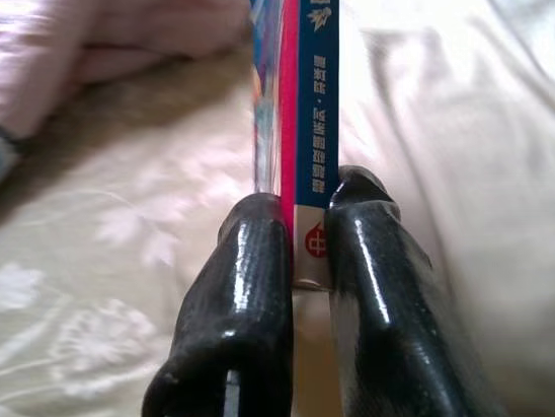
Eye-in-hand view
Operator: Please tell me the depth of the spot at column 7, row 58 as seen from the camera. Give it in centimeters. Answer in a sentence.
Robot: The spot at column 7, row 58 sits 35.7 cm from the camera.
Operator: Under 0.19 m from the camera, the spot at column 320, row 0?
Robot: Yes
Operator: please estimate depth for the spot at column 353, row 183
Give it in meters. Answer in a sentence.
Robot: Relative to the camera, the spot at column 353, row 183 sits at a depth of 0.083 m.
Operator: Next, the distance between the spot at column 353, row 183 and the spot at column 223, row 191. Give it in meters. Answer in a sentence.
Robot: The actual distance between the spot at column 353, row 183 and the spot at column 223, row 191 is close to 0.240 m.
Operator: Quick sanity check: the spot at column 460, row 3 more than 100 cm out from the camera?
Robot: No
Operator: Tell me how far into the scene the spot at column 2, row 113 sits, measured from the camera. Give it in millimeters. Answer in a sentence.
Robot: The range from the camera to the spot at column 2, row 113 is 334 mm.
